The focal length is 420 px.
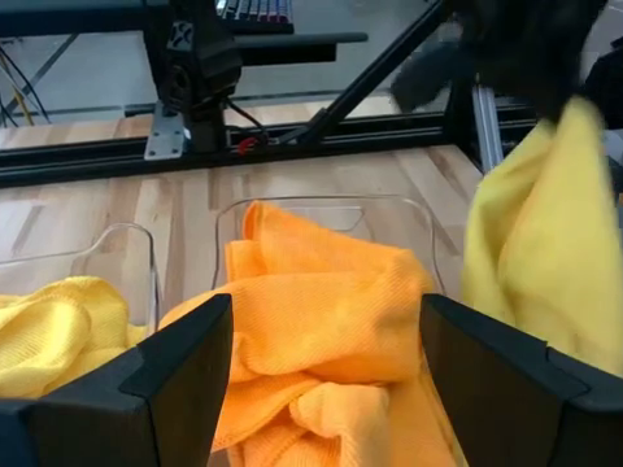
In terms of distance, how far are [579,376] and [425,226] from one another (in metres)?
0.433

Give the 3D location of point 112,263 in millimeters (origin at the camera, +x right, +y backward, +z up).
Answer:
(-210, -431, -32)

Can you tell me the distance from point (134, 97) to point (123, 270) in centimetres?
272.2

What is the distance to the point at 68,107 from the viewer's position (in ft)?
8.724

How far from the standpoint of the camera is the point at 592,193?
0.279 meters

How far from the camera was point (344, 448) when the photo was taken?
18.6 centimetres

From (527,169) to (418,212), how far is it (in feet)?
0.627

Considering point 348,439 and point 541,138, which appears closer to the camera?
point 348,439

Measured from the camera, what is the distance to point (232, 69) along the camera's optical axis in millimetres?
506

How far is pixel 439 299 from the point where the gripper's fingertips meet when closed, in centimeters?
2.7

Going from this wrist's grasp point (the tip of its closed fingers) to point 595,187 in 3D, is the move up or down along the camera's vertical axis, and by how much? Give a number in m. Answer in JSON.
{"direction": "up", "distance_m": 0.050}

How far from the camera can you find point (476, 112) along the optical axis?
572mm

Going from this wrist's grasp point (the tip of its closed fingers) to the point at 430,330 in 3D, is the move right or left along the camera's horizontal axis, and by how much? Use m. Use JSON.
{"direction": "right", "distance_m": 0.024}

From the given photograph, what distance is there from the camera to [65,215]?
1.609 feet

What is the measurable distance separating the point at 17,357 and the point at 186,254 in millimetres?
216

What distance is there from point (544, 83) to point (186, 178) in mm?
421

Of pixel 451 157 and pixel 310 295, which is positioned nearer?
pixel 310 295

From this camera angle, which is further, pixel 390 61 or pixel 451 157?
pixel 451 157

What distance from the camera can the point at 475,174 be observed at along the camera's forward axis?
0.569 metres

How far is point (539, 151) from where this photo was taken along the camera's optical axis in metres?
0.312

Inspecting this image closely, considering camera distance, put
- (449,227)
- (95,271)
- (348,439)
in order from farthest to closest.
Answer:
1. (449,227)
2. (95,271)
3. (348,439)

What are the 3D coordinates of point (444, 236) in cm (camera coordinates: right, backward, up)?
(14.7, -47.5, -0.4)

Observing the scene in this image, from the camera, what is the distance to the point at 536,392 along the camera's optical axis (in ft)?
0.212

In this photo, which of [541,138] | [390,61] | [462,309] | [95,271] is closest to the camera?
[462,309]

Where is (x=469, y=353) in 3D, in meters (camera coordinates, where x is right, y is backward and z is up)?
(0.031, -0.084, -0.024)

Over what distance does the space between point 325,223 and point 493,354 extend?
1.360ft

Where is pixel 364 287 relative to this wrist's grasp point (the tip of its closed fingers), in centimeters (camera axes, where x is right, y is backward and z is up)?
(2.6, -13.8, -1.1)
